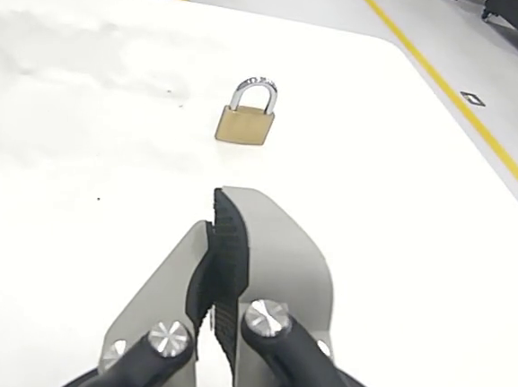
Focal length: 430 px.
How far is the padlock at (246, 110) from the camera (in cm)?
37.4
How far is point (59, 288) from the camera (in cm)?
24.8
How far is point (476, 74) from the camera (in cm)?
265.7
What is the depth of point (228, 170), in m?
0.357
